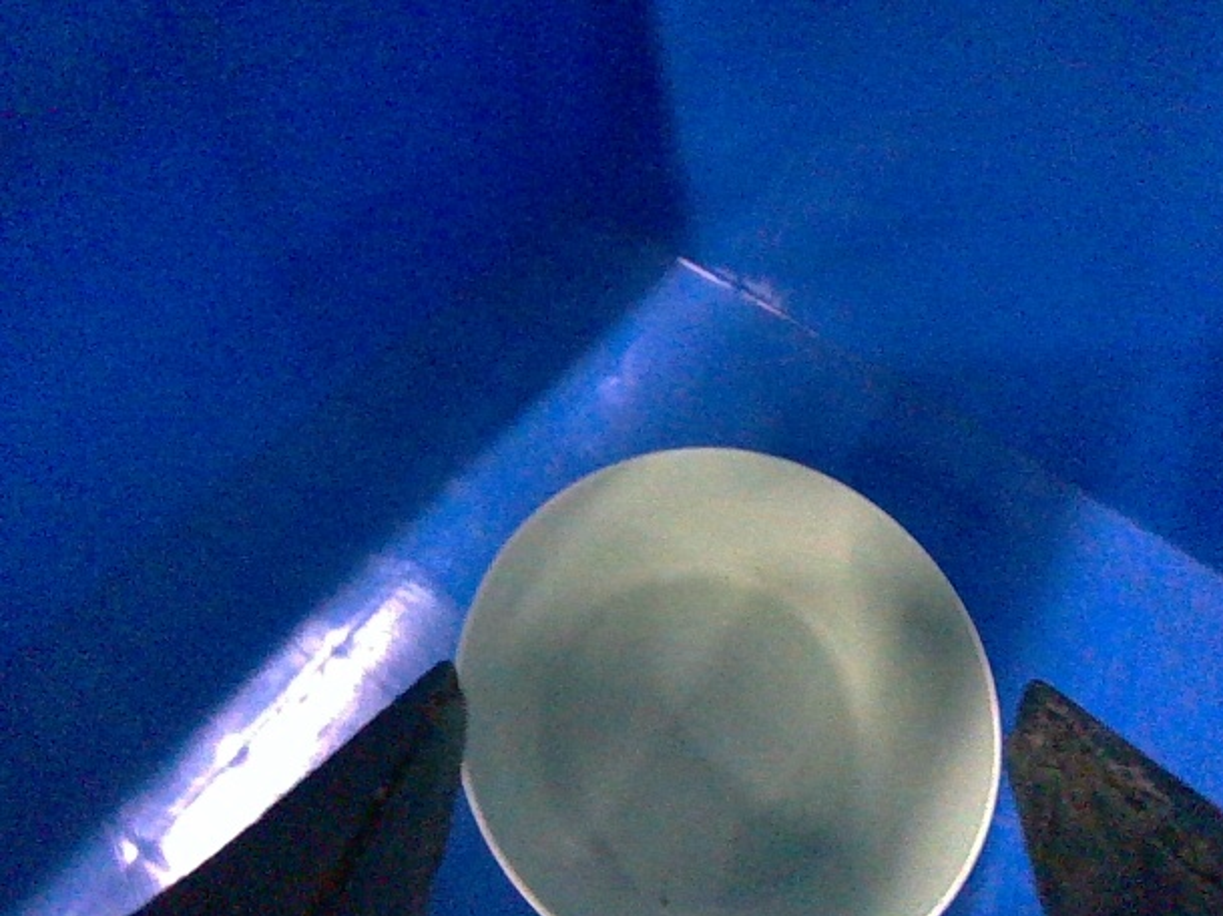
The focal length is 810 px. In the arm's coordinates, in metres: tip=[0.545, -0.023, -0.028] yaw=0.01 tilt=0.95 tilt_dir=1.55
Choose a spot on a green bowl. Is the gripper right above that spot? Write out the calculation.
Green bowl: pixel (727, 704)
Where the gripper would land: (678, 779)
Offset right in the picture ~ 0.013 m
Offset up in the picture ~ 0.020 m
Picture right, in the arm's axes = (cos(yaw), sin(yaw)) = (cos(0.01), sin(0.01)) = (1.000, 0.010)
Picture up, in the arm's axes = (-sin(yaw), cos(yaw)) = (-0.010, 1.000)
Move = offset right * picture right + offset up * picture up = 0.013 * (1.000, 0.010) + 0.020 * (-0.010, 1.000) = (0.013, 0.020) m
Goal = tip + move = (0.545, -0.023) + (0.013, 0.020) = (0.558, -0.003) m
Distance to move = sqrt(0.013**2 + 0.020**2) = 0.024 m
Lined up (within 0.02 m)? 0.024 >= 0.02, so no
